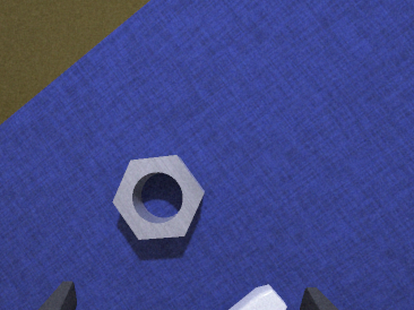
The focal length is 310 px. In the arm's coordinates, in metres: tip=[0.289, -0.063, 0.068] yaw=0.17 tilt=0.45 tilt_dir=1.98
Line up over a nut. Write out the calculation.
Nut: at (137, 208)
Going straight down, the gripper lands at: (192, 269)
Offset right in the image ≈ -0.027 m
Offset up in the image ≈ 0.033 m
Image right, in the arm's axes = (cos(yaw), sin(yaw)) = (cos(0.17), sin(0.17)) = (0.986, 0.169)
Image up, in the arm's axes = (-sin(yaw), cos(yaw)) = (-0.169, 0.986)
Move = offset right · image right + offset up · image up = -0.027 · (0.986, 0.169) + 0.033 · (-0.169, 0.986) = (-0.032, 0.028) m
Target = tip + move = (0.289, -0.063) + (-0.032, 0.028) = (0.257, -0.035) m
Length of the move = √((-0.032)² + 0.028²) = 0.043 m
Lined up to begin with (within 0.02 m)? 0.043 ≥ 0.02, so no
